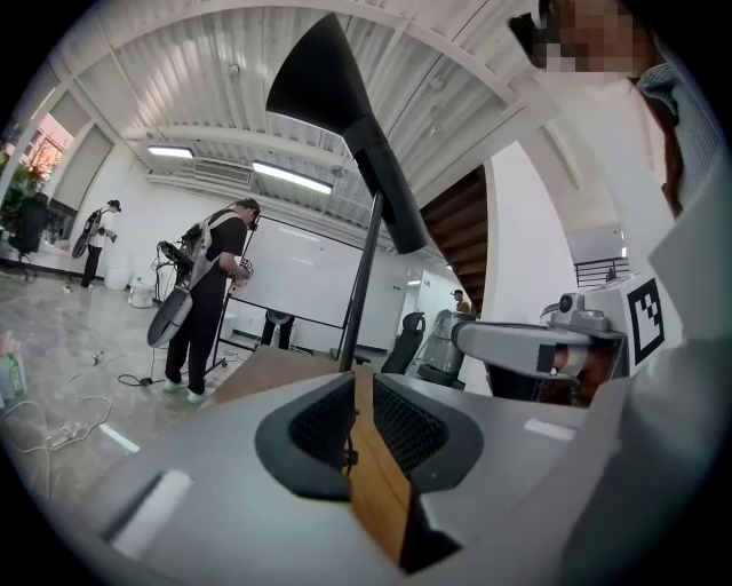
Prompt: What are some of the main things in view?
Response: Black lamp, whiteboard, people with backpacks, office chair, cables, ceiling lights

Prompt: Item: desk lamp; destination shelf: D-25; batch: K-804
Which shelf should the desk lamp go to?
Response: The desk lamp should go to shelf D-25.

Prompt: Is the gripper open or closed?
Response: The gripper's jaws are open, with a gap between the two dark pads.

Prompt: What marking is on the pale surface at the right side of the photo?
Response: It has a black square marker with a blocky white pattern inside.

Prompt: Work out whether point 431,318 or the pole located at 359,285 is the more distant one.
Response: Point 431,318.

